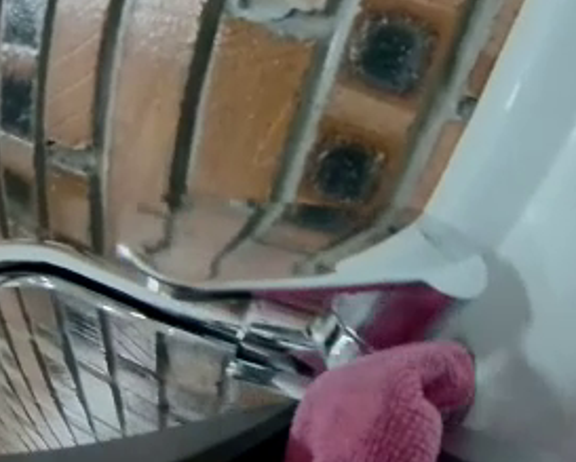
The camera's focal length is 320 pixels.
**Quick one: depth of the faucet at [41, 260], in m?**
approximately 0.128 m

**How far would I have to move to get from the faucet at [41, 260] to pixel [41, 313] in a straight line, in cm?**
approximately 22.9 cm

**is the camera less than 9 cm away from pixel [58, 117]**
nope

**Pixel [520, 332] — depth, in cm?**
approximately 10.3 cm

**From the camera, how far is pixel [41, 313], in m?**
approximately 0.289 m

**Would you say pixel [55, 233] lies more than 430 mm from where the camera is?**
nope

